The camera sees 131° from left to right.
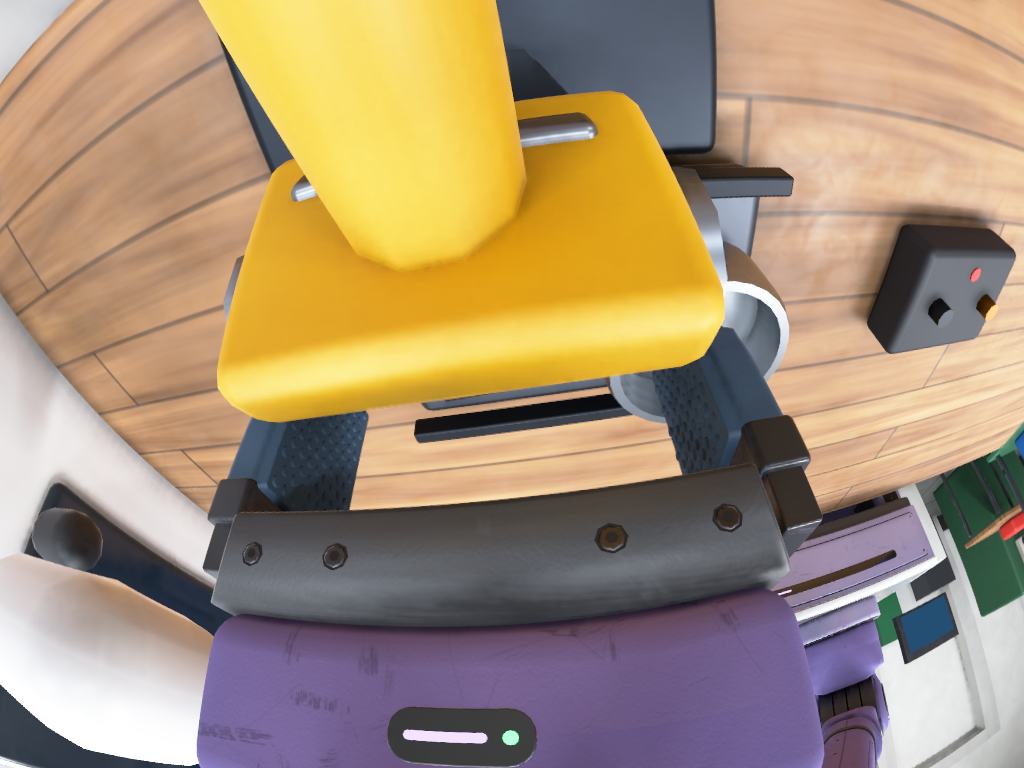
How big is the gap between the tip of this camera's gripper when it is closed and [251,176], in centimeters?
21.0

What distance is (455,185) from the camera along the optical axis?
0.042m

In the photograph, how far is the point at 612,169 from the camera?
5.5 centimetres

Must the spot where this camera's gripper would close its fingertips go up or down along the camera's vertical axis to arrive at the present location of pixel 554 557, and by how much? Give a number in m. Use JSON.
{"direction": "down", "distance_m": 0.033}

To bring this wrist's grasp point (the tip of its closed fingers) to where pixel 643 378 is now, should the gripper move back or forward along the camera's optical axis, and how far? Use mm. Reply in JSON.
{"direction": "forward", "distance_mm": 147}

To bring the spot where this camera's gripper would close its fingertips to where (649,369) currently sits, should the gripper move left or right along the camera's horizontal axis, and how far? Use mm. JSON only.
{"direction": "right", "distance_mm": 23}

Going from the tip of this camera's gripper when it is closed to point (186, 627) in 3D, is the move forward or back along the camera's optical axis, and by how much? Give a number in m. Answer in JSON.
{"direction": "forward", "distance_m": 0.027}

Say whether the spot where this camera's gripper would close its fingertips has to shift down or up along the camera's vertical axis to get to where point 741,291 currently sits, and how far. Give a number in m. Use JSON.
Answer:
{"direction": "up", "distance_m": 0.036}

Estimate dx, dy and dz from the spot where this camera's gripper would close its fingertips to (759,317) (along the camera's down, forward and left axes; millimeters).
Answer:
(-31, 107, -153)

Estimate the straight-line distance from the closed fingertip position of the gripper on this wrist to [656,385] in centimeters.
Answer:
5.0

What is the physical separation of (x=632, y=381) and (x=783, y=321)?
9.9 cm

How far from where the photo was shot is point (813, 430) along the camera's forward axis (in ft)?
1.433

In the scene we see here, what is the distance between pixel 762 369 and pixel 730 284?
0.255ft

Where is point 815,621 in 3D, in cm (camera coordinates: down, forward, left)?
(39.3, 55.0, -50.3)

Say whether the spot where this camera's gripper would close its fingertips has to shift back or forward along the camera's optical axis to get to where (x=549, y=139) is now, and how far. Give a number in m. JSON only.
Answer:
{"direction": "back", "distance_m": 0.073}

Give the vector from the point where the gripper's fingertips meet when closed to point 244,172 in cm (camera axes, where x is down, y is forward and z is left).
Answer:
(-11.9, 8.4, 15.5)

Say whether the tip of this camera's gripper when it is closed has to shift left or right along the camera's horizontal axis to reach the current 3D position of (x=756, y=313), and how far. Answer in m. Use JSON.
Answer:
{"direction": "right", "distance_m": 0.152}

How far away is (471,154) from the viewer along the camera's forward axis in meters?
0.041

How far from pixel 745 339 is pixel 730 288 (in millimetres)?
82

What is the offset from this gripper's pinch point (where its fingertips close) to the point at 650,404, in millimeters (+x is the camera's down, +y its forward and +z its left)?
(21, 131, -89)
